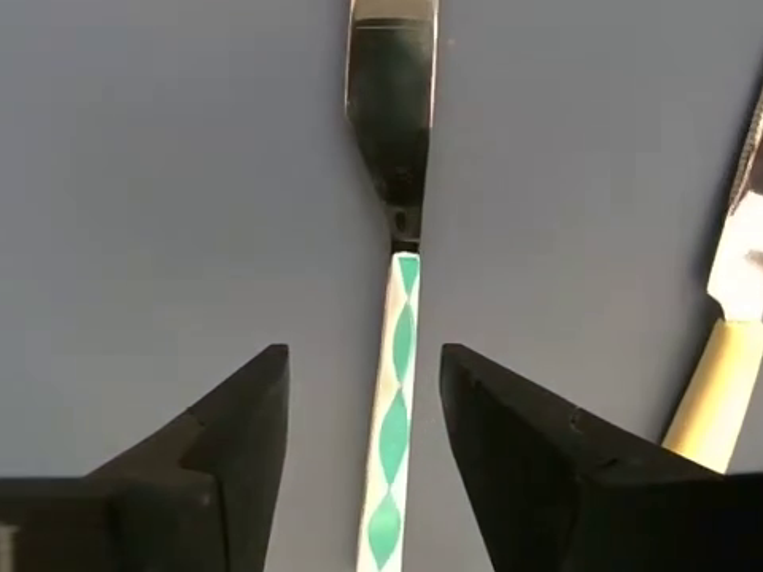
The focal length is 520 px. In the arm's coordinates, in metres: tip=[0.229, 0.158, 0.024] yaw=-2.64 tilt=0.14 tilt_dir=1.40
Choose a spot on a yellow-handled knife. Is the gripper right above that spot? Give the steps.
Yellow-handled knife: at (736, 343)
Where the gripper would land: (377, 309)
Offset right in the picture ≈ 0.090 m
Offset up in the picture ≈ -0.006 m
Picture right, in the arm's axes = (cos(yaw), sin(yaw)) = (cos(-2.64), sin(-2.64)) = (-0.877, -0.481)
Picture up, in the arm's axes = (-sin(yaw), cos(yaw)) = (0.481, -0.877)
Move = offset right × picture right + offset up × picture up = 0.090 × (-0.877, -0.481) + (-0.006) × (0.481, -0.877) = (-0.082, -0.038) m
Target = tip + move = (0.229, 0.158) + (-0.082, -0.038) = (0.147, 0.120) m
Length of the move = √((-0.082)² + (-0.038)²) = 0.090 m
Lined up (within 0.02 m)? 0.090 ≥ 0.02, so no
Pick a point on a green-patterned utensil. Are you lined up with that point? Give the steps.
Green-patterned utensil: at (390, 404)
Where the gripper would land: (377, 309)
Offset right in the picture ≈ 0.004 m
Offset up in the picture ≈ -0.027 m
Picture right, in the arm's axes = (cos(yaw), sin(yaw)) = (cos(-2.64), sin(-2.64)) = (-0.877, -0.481)
Picture up, in the arm's axes = (-sin(yaw), cos(yaw)) = (0.481, -0.877)
Move = offset right × picture right + offset up × picture up = 0.004 × (-0.877, -0.481) + (-0.027) × (0.481, -0.877) = (-0.016, 0.022) m
Target = tip + move = (0.229, 0.158) + (-0.016, 0.022) = (0.213, 0.180) m
Length of the move = √((-0.016)² + 0.022²) = 0.027 m
Lined up (within 0.02 m)? 0.027 ≥ 0.02, so no
